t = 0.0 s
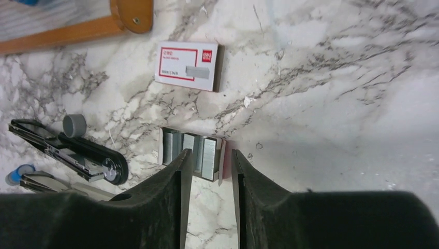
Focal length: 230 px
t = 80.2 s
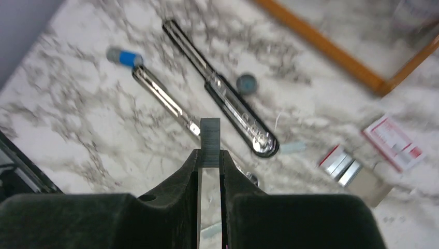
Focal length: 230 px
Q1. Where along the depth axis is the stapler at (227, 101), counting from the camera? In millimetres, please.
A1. Approximately 341 millimetres.

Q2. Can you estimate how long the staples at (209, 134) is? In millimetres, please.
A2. Approximately 32 millimetres.

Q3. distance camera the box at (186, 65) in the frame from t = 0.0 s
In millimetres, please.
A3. Approximately 199 millimetres.

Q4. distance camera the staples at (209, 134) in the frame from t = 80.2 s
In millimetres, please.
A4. Approximately 145 millimetres.

